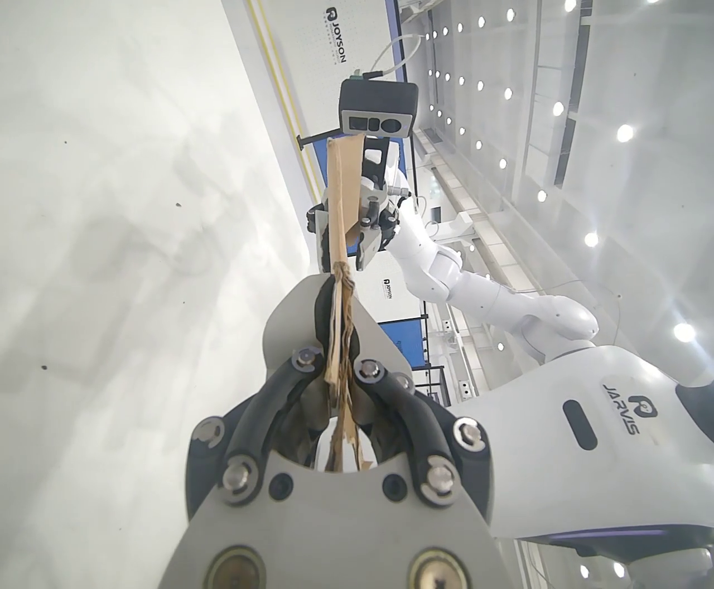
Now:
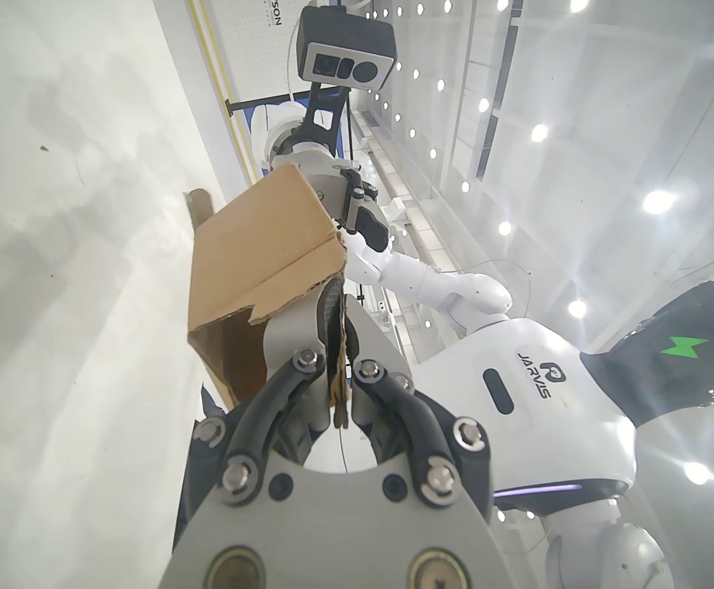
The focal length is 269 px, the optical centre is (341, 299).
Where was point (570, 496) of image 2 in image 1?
[657, 542]
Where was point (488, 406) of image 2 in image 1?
[567, 440]
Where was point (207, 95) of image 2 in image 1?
[282, 133]
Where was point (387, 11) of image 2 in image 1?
[447, 29]
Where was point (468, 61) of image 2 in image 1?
[537, 66]
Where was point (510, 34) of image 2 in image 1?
[582, 34]
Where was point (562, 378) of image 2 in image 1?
[653, 413]
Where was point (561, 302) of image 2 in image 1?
[664, 324]
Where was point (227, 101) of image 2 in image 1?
[299, 137]
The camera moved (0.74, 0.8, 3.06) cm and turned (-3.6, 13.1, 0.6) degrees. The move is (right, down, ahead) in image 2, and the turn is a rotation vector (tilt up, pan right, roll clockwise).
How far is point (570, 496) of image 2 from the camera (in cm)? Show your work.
Match in image 1: (657, 542)
Lens distortion: too large to triangulate
Estimated depth ≈ 32.6 cm
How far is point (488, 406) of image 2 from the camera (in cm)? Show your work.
Match in image 1: (567, 440)
Lens distortion: too large to triangulate
Estimated depth ≈ 38.7 cm
